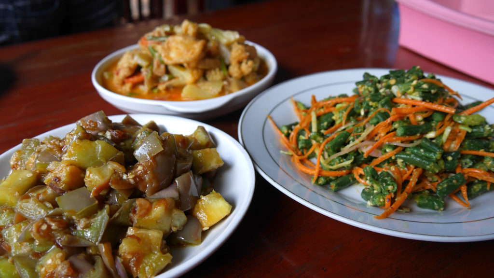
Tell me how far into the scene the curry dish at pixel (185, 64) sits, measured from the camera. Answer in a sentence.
The camera sees the curry dish at pixel (185, 64) at a depth of 0.483 m.
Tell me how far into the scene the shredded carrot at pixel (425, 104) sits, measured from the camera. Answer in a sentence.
The camera sees the shredded carrot at pixel (425, 104) at a depth of 0.389 m.
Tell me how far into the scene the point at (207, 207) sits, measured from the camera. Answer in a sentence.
The camera sees the point at (207, 207) at a depth of 0.320 m.
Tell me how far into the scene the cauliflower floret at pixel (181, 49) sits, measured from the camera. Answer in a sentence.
The camera sees the cauliflower floret at pixel (181, 49) at a depth of 0.475 m.
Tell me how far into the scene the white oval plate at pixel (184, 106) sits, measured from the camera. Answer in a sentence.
The camera sees the white oval plate at pixel (184, 106) at a depth of 0.440 m.
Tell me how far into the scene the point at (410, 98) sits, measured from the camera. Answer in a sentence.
The camera sees the point at (410, 98) at a depth of 0.402 m.
